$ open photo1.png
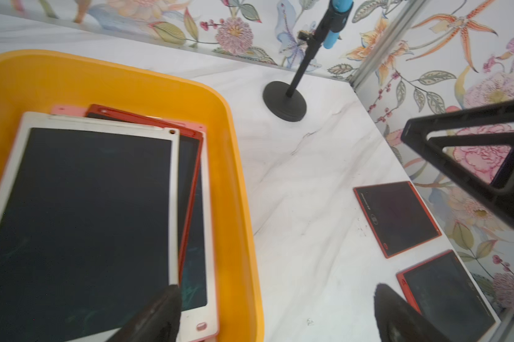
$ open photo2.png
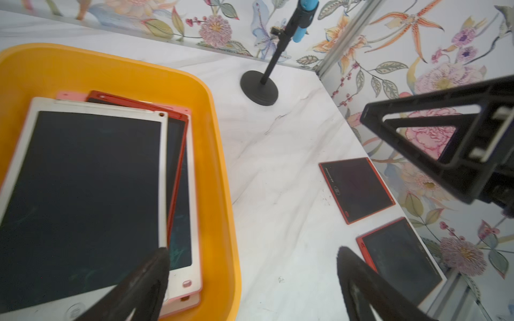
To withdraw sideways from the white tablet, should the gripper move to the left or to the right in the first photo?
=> Right.
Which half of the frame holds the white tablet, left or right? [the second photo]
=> Left.
